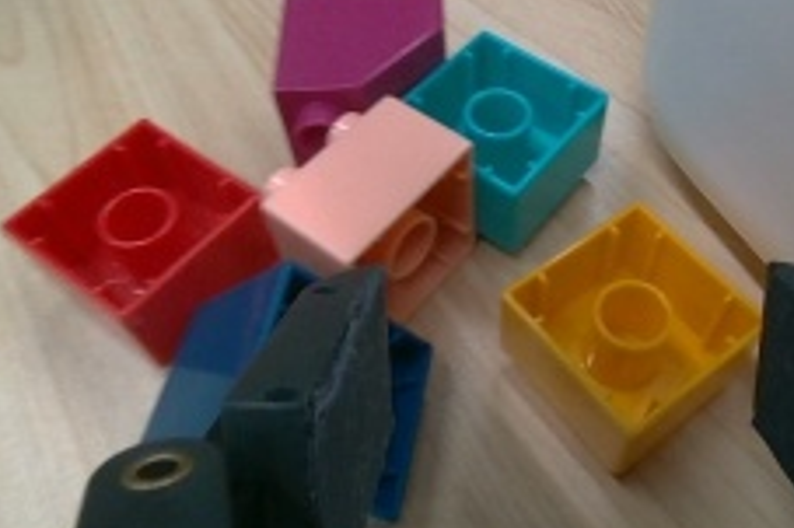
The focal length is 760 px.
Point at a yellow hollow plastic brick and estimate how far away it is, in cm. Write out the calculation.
Pixel: (631, 326)
Opposite edges: (549, 396), (702, 263)
Size in pixels = sqrt((702 - 549)^2 + (396 - 263)^2) = 203 px
True size: about 3.4 cm
Distance from the camera = focal length * true size / size in pixels = 760 * 3.4 / 203 = 12.7 cm
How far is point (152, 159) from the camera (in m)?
0.143
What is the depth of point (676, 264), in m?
0.131
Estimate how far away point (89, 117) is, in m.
0.173
